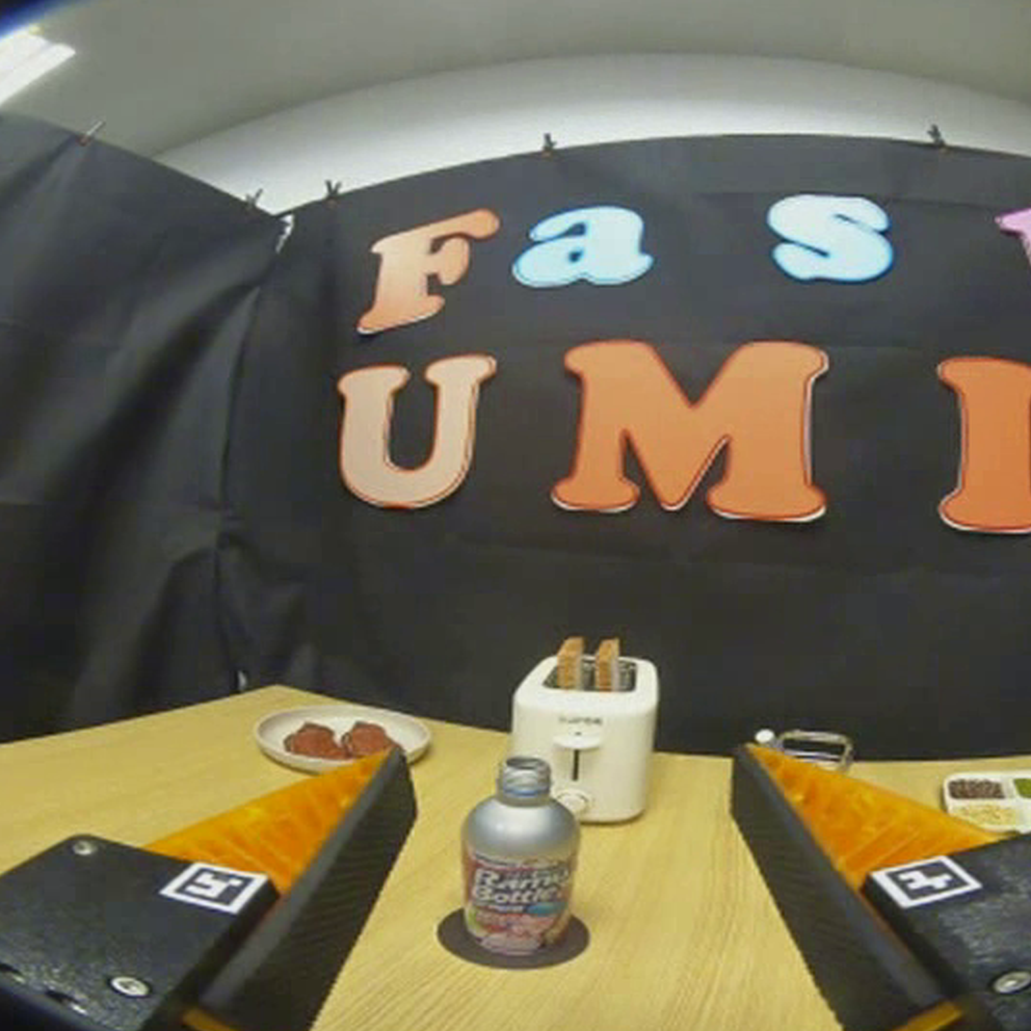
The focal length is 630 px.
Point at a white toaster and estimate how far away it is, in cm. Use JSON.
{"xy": [584, 731], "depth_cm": 52.2}
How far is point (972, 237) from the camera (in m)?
0.64
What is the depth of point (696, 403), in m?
0.77
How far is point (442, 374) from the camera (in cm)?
88.7
